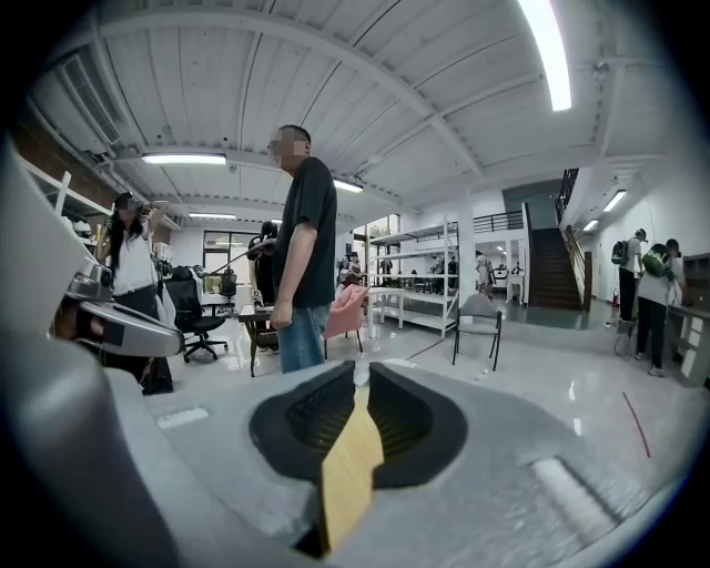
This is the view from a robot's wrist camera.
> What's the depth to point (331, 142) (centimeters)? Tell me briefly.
The camera sees point (331, 142) at a depth of 201.1 centimeters.
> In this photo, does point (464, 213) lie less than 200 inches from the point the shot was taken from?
Yes.
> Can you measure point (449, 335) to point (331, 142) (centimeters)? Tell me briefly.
A string stretched from point (449, 335) to point (331, 142) would measure 356.9 centimeters.
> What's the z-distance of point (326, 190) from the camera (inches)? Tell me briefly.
Along the camera's viewing axis, point (326, 190) is 27.2 inches out.
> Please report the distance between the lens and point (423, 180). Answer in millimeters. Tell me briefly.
Seen from the camera, point (423, 180) lies at a depth of 2998 millimeters.
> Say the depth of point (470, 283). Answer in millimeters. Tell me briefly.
The estimated depth of point (470, 283) from the camera is 2585 millimeters.
